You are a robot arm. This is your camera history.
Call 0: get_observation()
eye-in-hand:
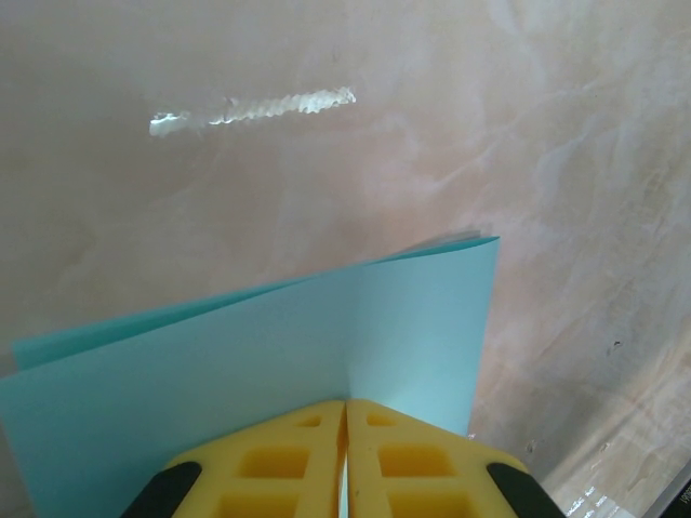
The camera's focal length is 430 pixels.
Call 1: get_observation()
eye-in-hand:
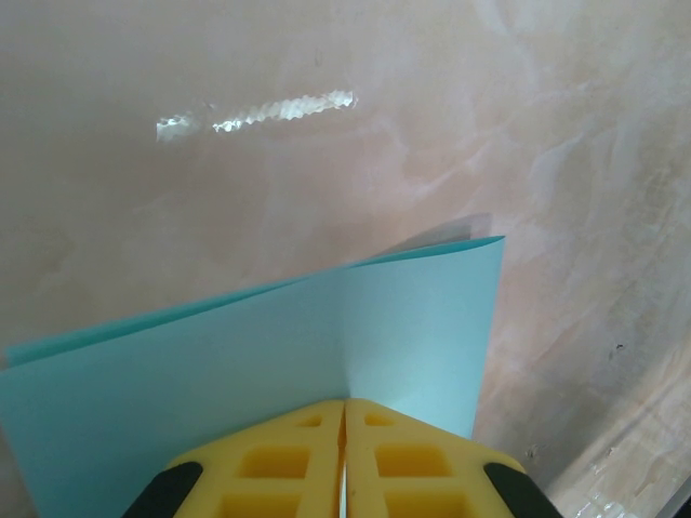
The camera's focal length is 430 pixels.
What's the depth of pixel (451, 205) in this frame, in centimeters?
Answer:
9.2 cm
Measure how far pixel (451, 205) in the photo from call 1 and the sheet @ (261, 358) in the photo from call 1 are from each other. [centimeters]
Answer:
5.0 cm
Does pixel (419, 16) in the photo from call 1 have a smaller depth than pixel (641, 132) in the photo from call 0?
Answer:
yes
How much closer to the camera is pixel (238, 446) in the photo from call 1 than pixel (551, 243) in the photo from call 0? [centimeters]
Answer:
5.2 cm
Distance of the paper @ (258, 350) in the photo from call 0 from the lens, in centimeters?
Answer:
7.5 cm
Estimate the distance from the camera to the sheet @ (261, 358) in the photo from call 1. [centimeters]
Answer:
7.6 cm
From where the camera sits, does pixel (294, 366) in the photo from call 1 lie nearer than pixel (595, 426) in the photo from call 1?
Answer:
yes
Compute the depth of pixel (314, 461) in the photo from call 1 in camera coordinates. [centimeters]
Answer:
6.4 cm
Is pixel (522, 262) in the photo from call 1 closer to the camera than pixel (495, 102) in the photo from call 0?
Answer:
no
